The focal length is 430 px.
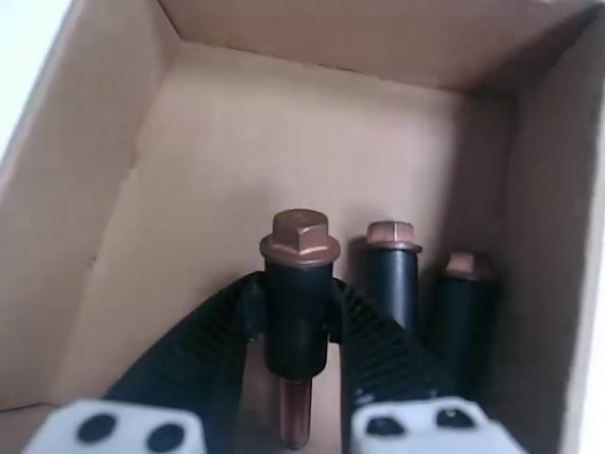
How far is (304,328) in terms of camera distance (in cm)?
12.1

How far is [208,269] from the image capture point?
0.519ft

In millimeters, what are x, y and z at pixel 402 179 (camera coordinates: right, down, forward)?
(35, -18, 161)

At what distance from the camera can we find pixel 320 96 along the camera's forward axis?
17.3 centimetres

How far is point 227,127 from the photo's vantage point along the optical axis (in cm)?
17.3

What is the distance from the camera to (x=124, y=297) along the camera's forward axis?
15.8cm

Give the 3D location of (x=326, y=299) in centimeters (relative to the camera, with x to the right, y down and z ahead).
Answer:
(0.5, 2.1, 12.3)

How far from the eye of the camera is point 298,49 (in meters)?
0.171

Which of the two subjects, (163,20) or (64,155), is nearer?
(64,155)

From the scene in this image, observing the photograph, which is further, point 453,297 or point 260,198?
point 260,198

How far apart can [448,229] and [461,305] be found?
33 mm

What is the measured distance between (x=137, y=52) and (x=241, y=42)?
0.135 ft

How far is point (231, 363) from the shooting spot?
3.81 inches

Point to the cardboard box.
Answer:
(313,123)

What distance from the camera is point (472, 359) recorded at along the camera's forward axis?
0.129 meters

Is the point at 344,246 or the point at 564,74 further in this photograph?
the point at 344,246

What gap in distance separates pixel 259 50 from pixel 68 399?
15.1cm

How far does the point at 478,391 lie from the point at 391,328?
42mm
